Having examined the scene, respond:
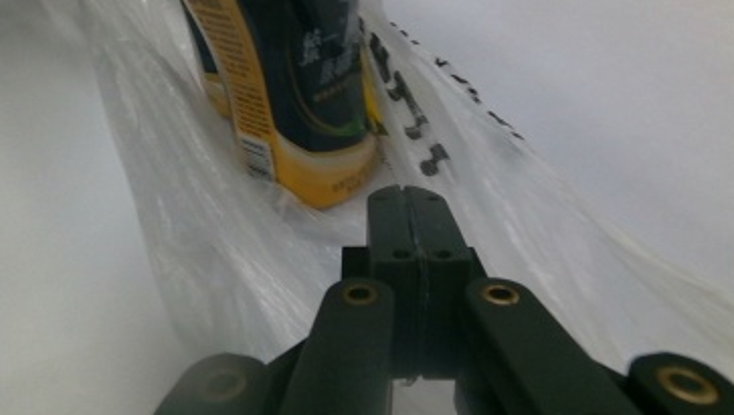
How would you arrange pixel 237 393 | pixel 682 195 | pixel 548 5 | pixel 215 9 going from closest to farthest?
1. pixel 237 393
2. pixel 215 9
3. pixel 682 195
4. pixel 548 5

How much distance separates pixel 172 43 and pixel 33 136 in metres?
0.09

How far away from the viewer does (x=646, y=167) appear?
0.20 m

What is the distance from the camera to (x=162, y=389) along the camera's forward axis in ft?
0.51

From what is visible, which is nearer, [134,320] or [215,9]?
[215,9]

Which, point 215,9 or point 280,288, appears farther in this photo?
point 280,288

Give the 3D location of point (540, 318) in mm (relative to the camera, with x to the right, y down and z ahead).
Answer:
(25, 16, 65)

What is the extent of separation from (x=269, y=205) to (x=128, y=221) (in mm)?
64

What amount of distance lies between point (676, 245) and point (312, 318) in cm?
15.0

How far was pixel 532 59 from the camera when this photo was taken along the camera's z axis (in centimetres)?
24.5

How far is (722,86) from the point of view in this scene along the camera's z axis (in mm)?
228

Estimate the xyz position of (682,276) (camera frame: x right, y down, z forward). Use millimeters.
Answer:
(123, 27, 173)

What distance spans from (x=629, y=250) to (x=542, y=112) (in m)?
0.08

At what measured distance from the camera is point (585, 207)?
0.19m

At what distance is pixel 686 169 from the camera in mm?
200

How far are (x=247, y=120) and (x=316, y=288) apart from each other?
0.227ft

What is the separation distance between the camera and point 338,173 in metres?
0.17

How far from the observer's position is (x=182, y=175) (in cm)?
20.6

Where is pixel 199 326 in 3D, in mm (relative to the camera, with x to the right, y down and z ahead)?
(-63, 45, 166)

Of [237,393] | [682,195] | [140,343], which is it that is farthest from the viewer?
[682,195]

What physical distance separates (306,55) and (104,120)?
15.9 centimetres

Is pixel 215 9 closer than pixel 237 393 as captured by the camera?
No

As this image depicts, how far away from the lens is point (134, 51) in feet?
0.84
